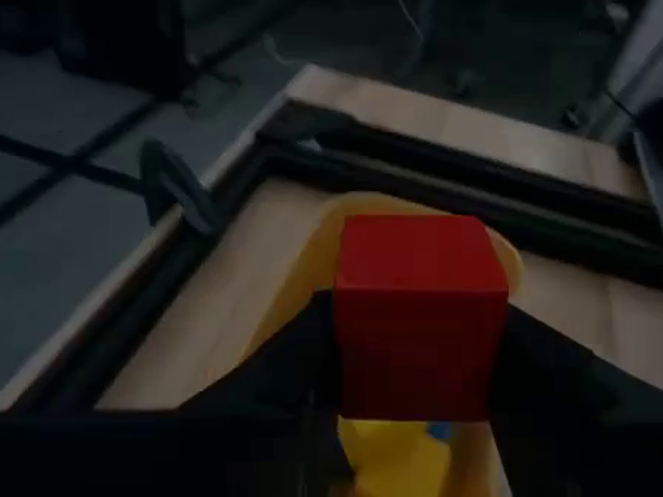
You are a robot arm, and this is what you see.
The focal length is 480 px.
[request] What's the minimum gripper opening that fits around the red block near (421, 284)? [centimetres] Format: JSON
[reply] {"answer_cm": 3.0}
